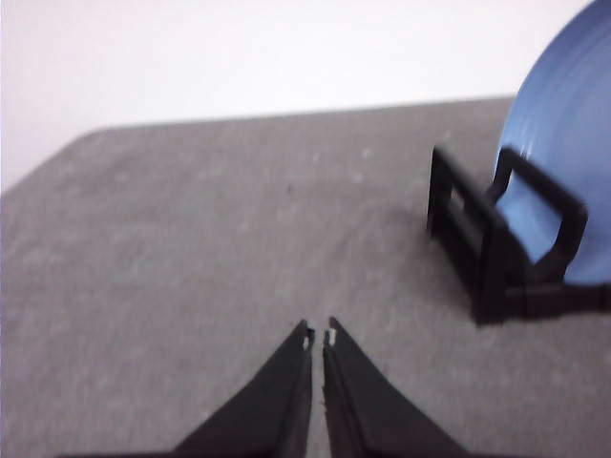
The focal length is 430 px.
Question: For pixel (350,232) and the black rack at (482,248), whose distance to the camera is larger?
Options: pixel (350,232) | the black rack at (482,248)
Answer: pixel (350,232)

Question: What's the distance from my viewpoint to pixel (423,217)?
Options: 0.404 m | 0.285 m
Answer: 0.404 m

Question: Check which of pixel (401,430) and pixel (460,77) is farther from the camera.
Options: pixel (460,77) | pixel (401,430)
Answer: pixel (460,77)

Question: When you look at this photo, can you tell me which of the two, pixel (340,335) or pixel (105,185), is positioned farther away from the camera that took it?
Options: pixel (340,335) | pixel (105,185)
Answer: pixel (105,185)

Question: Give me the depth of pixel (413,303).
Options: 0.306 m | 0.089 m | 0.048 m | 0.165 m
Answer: 0.306 m

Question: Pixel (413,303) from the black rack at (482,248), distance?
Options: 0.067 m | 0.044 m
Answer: 0.067 m

